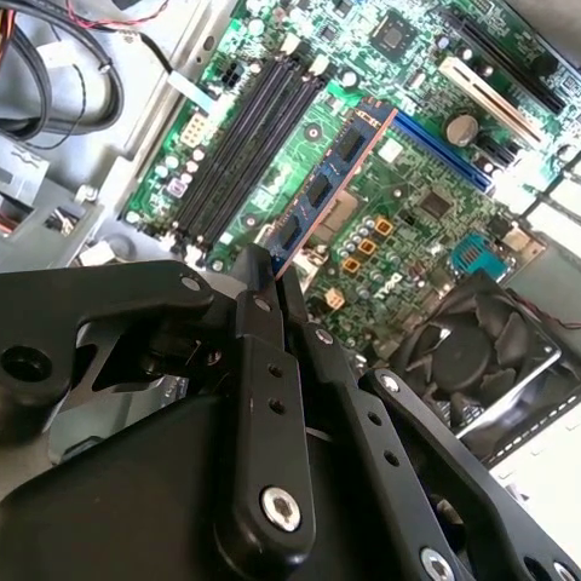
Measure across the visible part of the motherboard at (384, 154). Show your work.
True size ~ 24.1 cm
Edge pixels: (212, 58), (526, 233)
Size in the image = sqrt((526 - 212)**2 + (233 - 58)**2) = 359 px
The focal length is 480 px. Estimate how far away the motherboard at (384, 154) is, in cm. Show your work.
Depth = focal length * true size / size in the image = 480 * 24.1 / 359 = 32.2 cm
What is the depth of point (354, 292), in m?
0.38
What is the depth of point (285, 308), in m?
0.13
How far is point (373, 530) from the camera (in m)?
0.07
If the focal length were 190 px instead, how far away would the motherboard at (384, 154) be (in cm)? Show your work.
Depth = focal length * true size / size in the image = 190 * 24.1 / 359 = 12.8 cm
